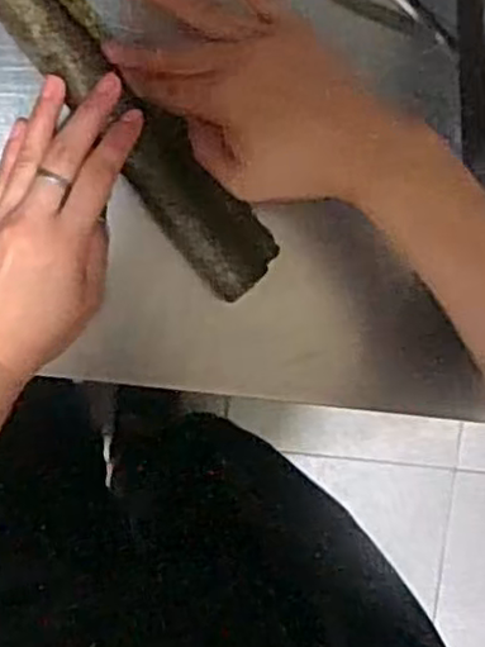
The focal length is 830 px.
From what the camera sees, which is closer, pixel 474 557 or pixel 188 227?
pixel 188 227

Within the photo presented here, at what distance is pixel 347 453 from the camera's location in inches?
51.01

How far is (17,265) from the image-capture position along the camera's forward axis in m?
0.41

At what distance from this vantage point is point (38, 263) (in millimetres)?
413

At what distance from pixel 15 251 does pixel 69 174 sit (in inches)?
1.86

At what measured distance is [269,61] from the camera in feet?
1.37

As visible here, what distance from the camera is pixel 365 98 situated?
1.391ft

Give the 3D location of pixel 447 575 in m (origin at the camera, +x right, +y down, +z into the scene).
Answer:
(0.341, 0.420, 1.393)

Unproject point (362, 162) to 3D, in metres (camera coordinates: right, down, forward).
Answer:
(0.059, -0.078, 0.409)

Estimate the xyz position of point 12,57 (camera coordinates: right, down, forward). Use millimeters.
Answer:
(-125, -145, 447)

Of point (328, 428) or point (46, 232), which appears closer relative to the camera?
point (46, 232)

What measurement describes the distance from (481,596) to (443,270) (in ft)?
3.72

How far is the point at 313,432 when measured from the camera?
127.8cm

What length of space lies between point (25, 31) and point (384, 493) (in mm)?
1089

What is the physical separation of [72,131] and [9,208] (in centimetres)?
5.1

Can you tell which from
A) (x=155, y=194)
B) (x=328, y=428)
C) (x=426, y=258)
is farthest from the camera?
(x=328, y=428)

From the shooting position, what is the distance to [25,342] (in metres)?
0.42

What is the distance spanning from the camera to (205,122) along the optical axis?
1.378 feet

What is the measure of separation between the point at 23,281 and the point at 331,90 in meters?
0.18

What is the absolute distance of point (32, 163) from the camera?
42.2 cm

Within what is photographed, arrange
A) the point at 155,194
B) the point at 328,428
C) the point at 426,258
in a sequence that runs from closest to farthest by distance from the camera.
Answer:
the point at 426,258, the point at 155,194, the point at 328,428

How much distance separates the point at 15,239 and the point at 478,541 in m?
1.17

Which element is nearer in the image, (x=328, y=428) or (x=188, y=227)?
(x=188, y=227)
